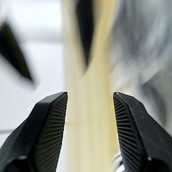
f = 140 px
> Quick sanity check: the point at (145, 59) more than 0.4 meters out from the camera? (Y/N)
N
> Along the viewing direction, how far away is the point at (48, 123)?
About 0.066 meters
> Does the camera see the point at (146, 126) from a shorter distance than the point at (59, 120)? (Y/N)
Y
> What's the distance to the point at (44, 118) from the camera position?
About 0.065 meters
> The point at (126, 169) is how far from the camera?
About 0.068 meters
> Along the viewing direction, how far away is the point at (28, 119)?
About 0.064 meters
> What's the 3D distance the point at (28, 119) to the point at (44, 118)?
About 0.007 meters
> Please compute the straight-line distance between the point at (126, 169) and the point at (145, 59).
About 0.128 meters
